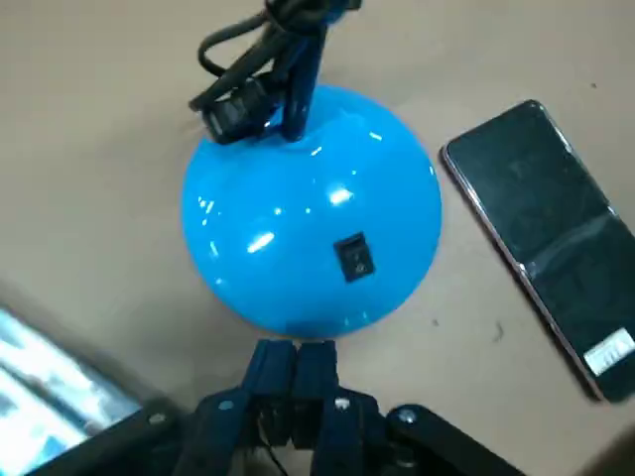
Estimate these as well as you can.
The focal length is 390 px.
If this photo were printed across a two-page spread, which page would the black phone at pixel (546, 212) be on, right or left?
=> Right
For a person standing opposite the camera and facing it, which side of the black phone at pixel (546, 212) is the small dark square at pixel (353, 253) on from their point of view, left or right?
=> Right
